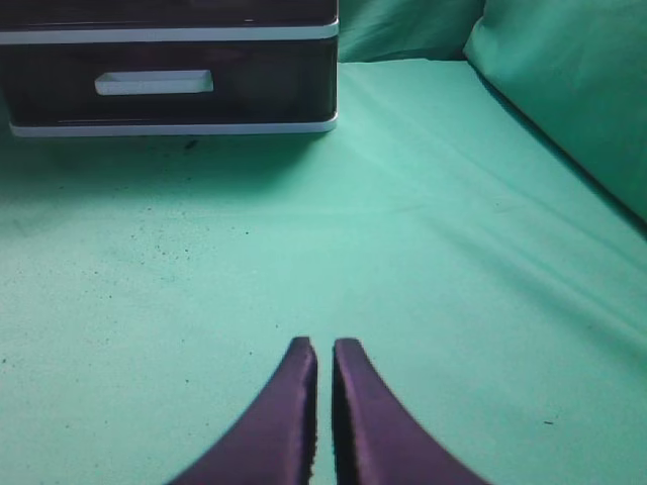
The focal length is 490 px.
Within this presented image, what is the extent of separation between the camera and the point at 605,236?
35.1 cm

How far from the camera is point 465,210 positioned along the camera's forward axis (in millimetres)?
380

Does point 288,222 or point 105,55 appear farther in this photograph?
point 105,55

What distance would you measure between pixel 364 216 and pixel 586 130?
202 millimetres

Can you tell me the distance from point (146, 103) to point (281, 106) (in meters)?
0.128

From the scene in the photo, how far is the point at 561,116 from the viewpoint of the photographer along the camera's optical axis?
443 millimetres

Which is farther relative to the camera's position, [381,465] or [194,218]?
[194,218]

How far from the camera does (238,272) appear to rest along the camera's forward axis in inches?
13.22

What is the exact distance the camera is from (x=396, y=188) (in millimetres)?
407

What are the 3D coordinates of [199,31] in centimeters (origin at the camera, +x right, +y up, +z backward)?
(-10.9, 16.6, -42.9)

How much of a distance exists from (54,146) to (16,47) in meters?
0.091

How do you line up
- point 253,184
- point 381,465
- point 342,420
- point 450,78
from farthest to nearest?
1. point 450,78
2. point 253,184
3. point 342,420
4. point 381,465

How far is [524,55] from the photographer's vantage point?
0.505 meters

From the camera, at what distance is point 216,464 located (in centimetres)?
6.7

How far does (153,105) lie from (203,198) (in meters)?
0.132

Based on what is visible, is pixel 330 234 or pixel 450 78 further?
pixel 450 78

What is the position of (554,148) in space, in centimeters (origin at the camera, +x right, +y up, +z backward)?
(20.5, 6.8, -44.8)

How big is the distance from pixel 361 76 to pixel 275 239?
304mm

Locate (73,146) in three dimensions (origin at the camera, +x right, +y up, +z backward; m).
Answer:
(-0.242, 0.075, -0.479)

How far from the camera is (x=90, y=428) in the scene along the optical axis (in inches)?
9.88

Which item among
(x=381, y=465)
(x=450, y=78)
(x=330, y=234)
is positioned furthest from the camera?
(x=450, y=78)

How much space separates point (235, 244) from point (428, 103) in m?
0.280

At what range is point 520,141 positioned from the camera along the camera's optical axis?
18.07 inches
